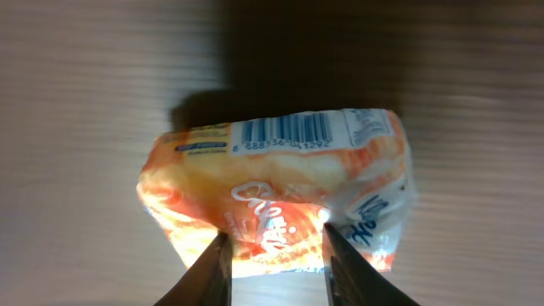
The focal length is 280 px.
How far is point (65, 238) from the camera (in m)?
0.134
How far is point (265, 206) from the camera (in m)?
0.079
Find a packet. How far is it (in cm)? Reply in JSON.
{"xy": [257, 178], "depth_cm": 7.6}
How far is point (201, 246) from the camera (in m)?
0.091
